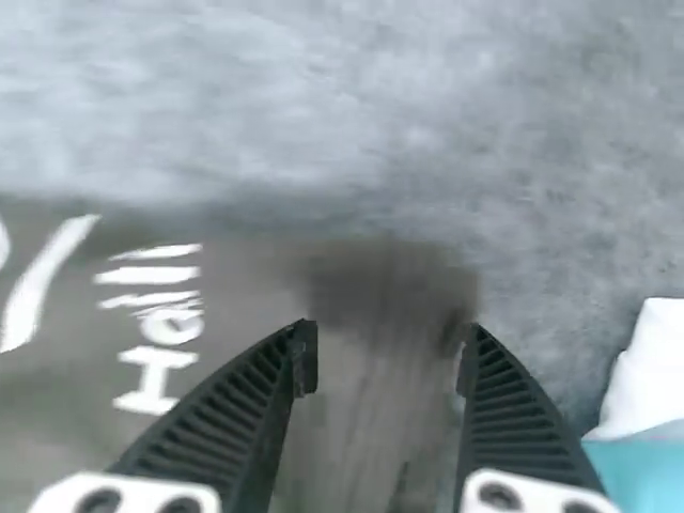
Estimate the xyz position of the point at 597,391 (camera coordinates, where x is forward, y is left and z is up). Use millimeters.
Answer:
(151, -81, -43)

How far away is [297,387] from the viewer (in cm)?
12.2

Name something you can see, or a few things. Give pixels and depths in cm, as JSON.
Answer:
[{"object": "olive shirt", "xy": [363, 405], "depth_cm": 15.2}]

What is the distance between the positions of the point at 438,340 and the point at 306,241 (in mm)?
50

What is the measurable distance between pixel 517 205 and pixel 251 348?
0.082m

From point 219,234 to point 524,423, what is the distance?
3.55 inches

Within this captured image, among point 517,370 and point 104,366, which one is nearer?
point 517,370

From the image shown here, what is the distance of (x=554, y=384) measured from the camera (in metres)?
0.150

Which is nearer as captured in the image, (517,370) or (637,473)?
(517,370)

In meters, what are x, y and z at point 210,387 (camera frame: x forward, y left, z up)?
(0.099, 0.026, -0.028)

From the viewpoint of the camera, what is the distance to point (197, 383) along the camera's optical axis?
0.150m

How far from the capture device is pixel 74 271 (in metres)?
0.140

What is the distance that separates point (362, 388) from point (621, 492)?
0.075 m

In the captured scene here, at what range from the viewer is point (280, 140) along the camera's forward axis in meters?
0.130

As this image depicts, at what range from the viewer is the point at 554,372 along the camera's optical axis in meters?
0.149

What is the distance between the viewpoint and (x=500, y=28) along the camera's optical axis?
12.3 cm

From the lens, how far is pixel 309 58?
0.409ft
